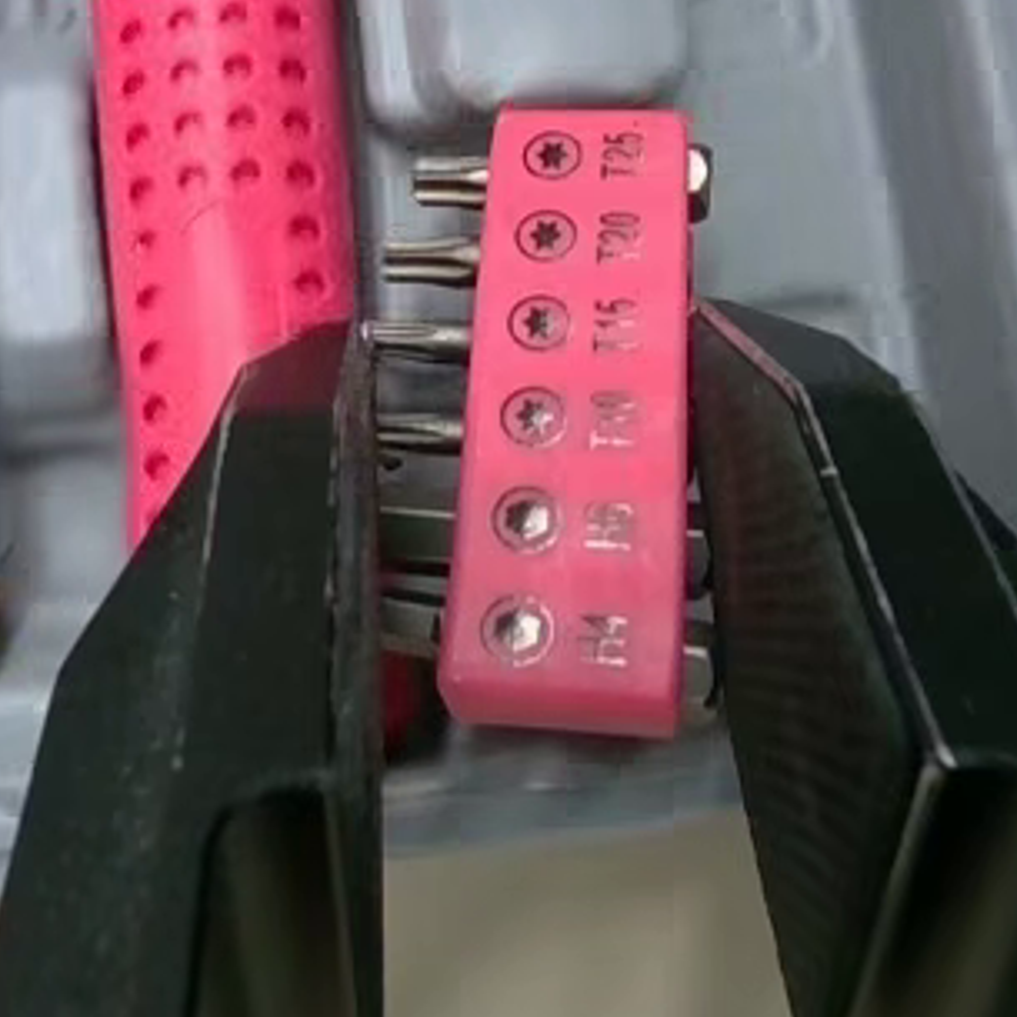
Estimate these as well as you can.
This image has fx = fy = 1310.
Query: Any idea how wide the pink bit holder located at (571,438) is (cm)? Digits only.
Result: 1.6
